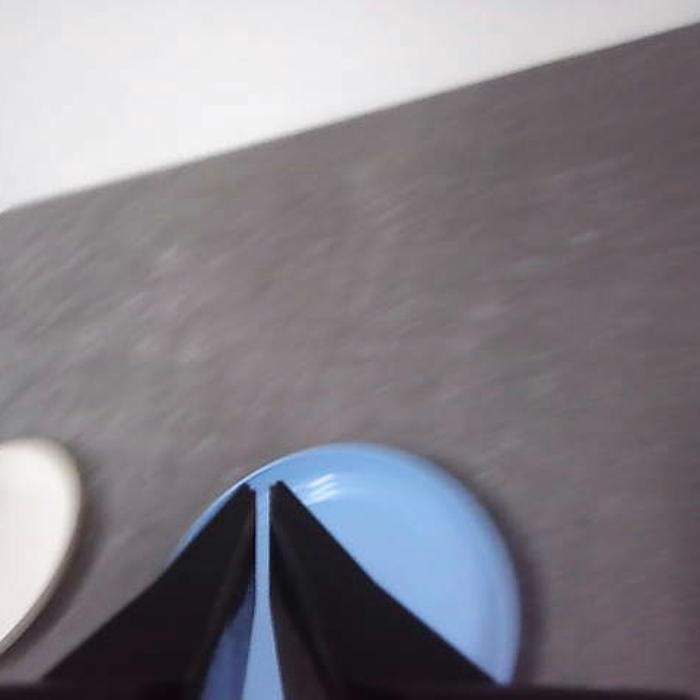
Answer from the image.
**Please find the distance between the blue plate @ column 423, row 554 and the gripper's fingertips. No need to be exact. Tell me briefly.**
The gap between the jaw tips and the blue plate @ column 423, row 554 is about 0.27m.

